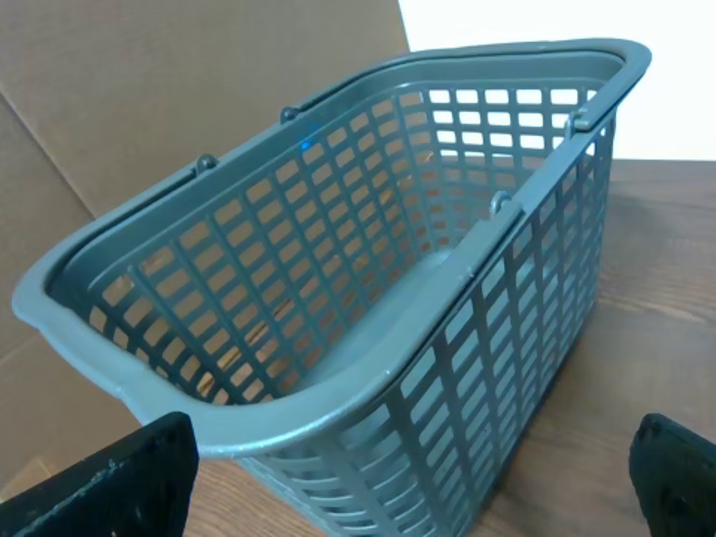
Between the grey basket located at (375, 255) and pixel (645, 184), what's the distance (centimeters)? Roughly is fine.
About 42 cm, straight-line.
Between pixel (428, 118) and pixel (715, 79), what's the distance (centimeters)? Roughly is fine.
About 41 cm, straight-line.
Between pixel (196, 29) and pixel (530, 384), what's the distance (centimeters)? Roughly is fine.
About 50 cm, straight-line.
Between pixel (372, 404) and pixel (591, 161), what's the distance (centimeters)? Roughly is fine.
About 24 cm, straight-line.
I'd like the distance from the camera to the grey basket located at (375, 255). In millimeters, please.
That's 603 mm.
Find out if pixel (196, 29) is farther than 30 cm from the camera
yes
